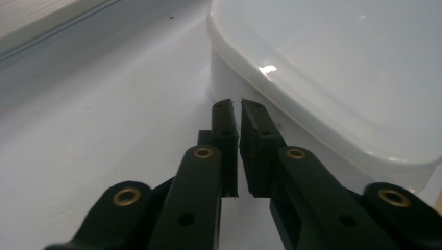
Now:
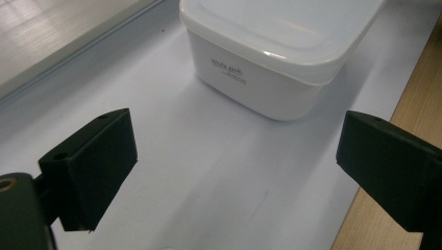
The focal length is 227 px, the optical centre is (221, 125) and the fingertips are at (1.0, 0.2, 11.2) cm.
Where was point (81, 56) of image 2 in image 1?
[59, 36]
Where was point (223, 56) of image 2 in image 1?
[259, 101]
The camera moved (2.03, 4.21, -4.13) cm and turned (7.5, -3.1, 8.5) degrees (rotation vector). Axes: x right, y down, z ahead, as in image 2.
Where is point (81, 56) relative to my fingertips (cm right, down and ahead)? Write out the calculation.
Same point in image 1: (59, 36)
Lens distortion: small
Corrected for the turn = (59, 36) rotated by (-7.5, 3.1, -8.5) degrees = (74, 93)
Shift in y = 93 - 56 = 37 px
Pixels from centre = 93 - 125 = -32 px
Depth = (focal length * move down - pixels from centre * move ahead) / shift = (227 * 4.21 - (-32) * (-4.13)) / 37 = (955.67 - 132.16) / 37 = 823.51 / 37 = 22.3 cm
Right of the camera = (x - centre x) * depth / focal length = (81 - 221) * 22.3 / 227 = -13.8 cm
Down from the camera = (y - centre y) * depth / focal length = (56 - 125) * 22.3 / 227 = -6.8 cm
From the fingertips = (right, down, depth) - fingertips = (-13.8, -6.8, 22.3) - (1.0, 0.2, 11.2) = (-14.8, -7.0, 11.1) cm
Between the fingers? no
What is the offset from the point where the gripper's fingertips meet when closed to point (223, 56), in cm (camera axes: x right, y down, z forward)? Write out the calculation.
Same point in image 1: (259, 101)
Lens distortion: small
Corrected for the turn = (259, 101) rotated by (-7.5, 3.1, -8.5) degrees = (270, 124)
Shift in y = 124 - 56 = 68 px
Pixels from centre = 124 - 125 = -1 px
Depth = (focal length * move down - pixels from centre * move ahead) / shift = (227 * 4.21 - (-1) * (-4.13)) / 68 = (955.67 - 4.13) / 68 = 951.54 / 68 = 14.0 cm
Right of the camera = (x - centre x) * depth / focal length = (223 - 221) * 14.0 / 227 = 0.1 cm
Down from the camera = (y - centre y) * depth / focal length = (56 - 125) * 14.0 / 227 = -4.3 cm
From the fingertips = (right, down, depth) - fingertips = (0.1, -4.3, 14.0) - (1.0, 0.2, 11.2) = (-0.9, -4.5, 2.8) cm
Between the fingers? no
